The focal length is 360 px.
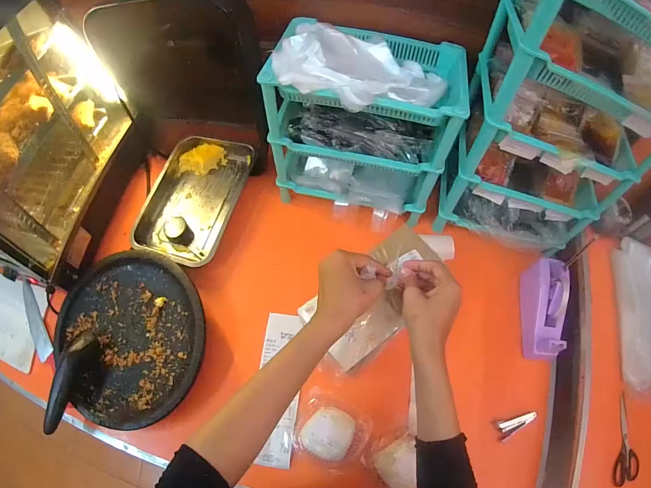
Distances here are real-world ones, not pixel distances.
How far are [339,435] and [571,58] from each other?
25.43 inches

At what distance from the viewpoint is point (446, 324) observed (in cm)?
40.2

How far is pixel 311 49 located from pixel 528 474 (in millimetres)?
845

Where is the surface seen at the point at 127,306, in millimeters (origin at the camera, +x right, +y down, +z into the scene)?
(-398, 116, 636)

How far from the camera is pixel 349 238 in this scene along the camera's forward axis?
713mm

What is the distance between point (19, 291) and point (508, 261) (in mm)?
1200

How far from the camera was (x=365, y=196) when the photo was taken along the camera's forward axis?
2.325ft

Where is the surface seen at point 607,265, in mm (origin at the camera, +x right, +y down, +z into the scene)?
(615, 30, 615)

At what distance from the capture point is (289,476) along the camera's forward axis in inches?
20.31

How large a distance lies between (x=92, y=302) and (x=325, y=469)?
56.8 cm

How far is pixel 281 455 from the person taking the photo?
0.54 meters

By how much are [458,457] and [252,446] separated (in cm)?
23.5

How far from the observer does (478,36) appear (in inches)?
22.12

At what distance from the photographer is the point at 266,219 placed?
745 millimetres

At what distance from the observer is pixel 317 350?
0.36m

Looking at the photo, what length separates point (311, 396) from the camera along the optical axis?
575mm

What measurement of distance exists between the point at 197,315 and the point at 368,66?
1.662ft

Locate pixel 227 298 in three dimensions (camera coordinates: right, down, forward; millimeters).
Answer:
(-188, 100, 666)

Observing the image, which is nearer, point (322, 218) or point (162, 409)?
point (162, 409)
